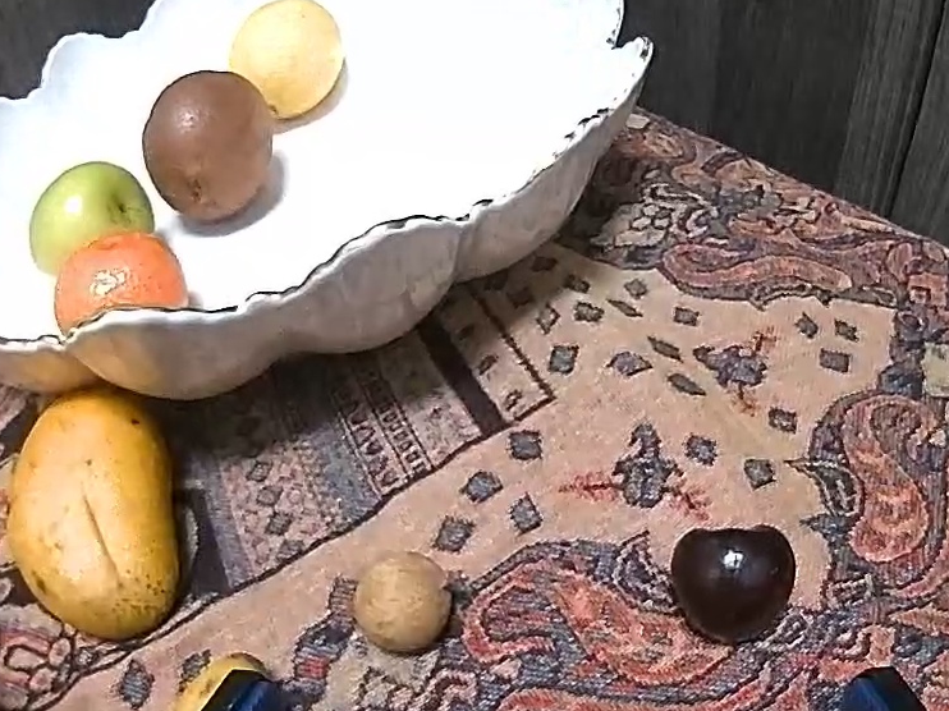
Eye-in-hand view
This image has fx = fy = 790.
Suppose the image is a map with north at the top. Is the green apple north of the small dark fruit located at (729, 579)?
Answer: yes
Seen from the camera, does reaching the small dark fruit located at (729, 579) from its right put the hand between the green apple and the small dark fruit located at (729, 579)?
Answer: no
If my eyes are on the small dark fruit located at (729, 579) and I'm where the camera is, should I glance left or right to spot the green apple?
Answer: left
